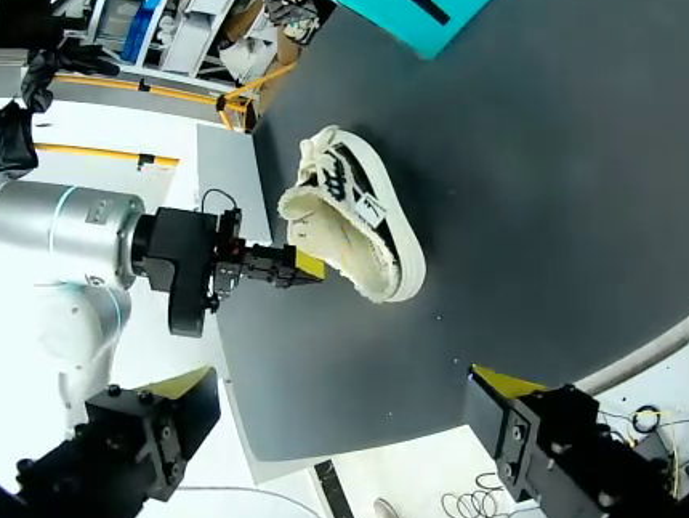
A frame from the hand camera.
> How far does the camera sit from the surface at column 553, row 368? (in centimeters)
25.2 centimetres
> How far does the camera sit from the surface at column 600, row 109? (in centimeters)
21.5 centimetres
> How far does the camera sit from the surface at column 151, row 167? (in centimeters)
181.9 centimetres
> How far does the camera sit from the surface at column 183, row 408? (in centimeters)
8.3 centimetres
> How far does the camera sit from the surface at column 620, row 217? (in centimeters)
21.0 centimetres
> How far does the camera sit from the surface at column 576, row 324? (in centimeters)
23.9 centimetres
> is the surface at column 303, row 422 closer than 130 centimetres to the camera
yes
